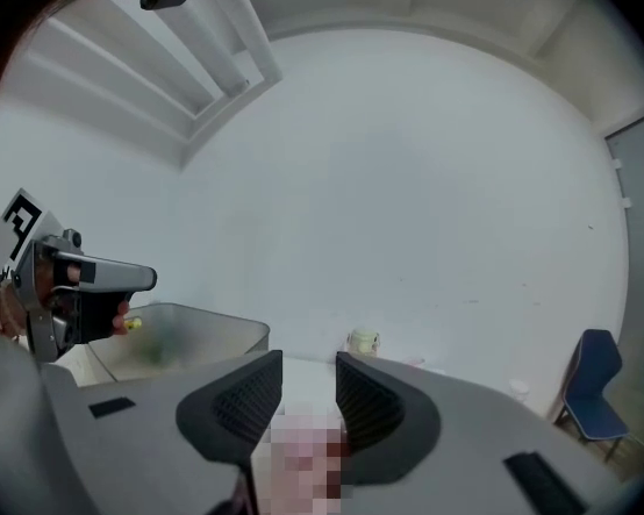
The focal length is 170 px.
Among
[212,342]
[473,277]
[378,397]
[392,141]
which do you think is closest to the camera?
[378,397]

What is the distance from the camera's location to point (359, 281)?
557 millimetres

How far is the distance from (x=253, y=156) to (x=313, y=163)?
25.6cm

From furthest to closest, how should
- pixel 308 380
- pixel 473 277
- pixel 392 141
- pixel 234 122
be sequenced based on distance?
pixel 234 122
pixel 392 141
pixel 473 277
pixel 308 380

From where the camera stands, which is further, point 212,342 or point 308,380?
point 308,380

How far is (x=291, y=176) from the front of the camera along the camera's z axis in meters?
0.61

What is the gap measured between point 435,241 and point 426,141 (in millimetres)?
379

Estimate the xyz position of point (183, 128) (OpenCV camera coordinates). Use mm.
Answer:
(-725, -709, 662)

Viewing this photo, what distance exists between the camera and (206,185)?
667 mm

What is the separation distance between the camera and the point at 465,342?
490mm

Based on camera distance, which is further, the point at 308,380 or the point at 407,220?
the point at 407,220

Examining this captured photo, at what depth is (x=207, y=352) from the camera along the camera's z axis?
350 millimetres

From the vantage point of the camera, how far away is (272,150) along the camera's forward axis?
625 millimetres

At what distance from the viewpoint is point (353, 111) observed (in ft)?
1.92

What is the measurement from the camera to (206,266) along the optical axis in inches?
25.55

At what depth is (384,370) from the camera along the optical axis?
7.8 cm

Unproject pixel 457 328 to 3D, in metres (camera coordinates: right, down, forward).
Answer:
(0.473, 0.237, 0.499)

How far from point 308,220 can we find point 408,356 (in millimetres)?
578

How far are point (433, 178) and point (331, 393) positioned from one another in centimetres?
74.9

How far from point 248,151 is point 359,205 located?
51.3cm

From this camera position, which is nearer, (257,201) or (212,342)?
(212,342)

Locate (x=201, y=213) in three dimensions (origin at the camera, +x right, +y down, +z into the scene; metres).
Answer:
(-0.523, -0.201, 0.664)

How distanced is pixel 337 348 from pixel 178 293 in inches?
29.96
